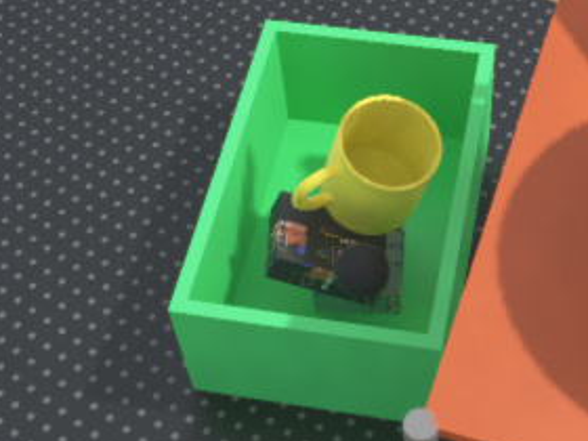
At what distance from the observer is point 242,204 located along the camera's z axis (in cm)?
100.3

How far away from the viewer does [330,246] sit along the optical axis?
0.94 m

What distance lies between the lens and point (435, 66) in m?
1.03

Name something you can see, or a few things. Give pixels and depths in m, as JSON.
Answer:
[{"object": "ball", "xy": [362, 269], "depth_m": 0.889}, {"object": "mug", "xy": [381, 156], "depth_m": 0.988}]

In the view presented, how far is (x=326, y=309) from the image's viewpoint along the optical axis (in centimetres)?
99.8

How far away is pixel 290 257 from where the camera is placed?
0.92 metres

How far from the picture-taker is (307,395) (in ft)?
3.08

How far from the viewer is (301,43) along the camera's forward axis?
1042 millimetres
